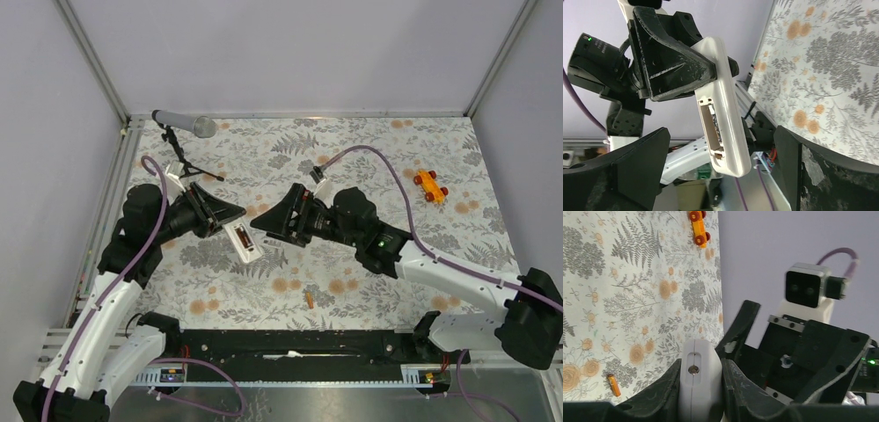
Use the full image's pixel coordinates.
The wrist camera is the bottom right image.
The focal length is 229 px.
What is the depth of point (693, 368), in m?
0.106
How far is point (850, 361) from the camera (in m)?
0.197
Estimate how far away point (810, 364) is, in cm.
23.2
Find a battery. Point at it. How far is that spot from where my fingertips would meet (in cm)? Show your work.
Where the fingertips would meet: at (706, 363), depth ≈ 14.9 cm
Battery: at (613, 385), depth ≈ 40.0 cm
Ahead = object depth - fingertip depth = 40.0 - 14.9 = 25.1 cm
Right of the fingertips ≈ -16.7 cm
Down from the fingertips ≈ 7.1 cm
Total distance = sqrt(ahead^2 + right^2 + down^2) = sqrt(25.1^2 + (-16.7)^2 + 7.1^2) = 31.0 cm
